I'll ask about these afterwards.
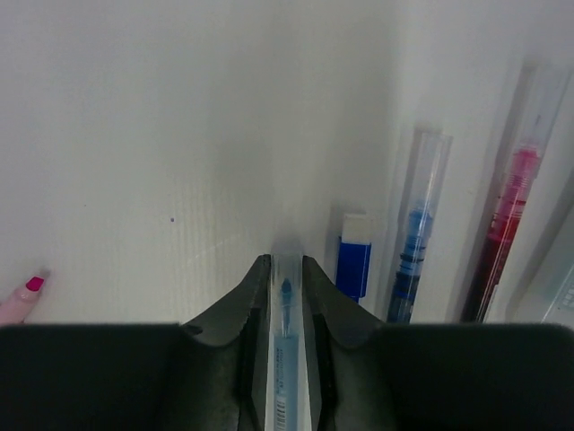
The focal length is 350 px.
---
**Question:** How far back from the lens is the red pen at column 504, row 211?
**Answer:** 0.137 metres

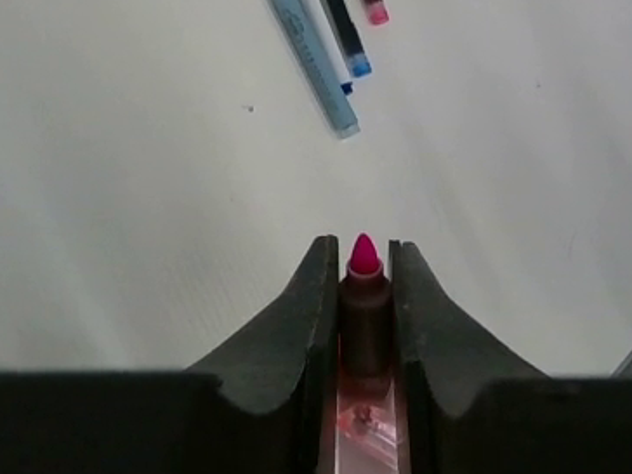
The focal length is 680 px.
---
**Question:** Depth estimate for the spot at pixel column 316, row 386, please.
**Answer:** 0.081 metres

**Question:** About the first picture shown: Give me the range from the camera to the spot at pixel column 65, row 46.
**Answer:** 0.147 metres

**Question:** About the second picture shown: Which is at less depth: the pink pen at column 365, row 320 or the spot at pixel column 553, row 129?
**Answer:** The pink pen at column 365, row 320

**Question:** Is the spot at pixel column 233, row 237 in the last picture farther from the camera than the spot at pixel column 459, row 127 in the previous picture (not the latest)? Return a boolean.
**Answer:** True

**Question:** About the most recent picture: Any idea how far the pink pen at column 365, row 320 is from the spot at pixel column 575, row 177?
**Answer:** 0.372 metres

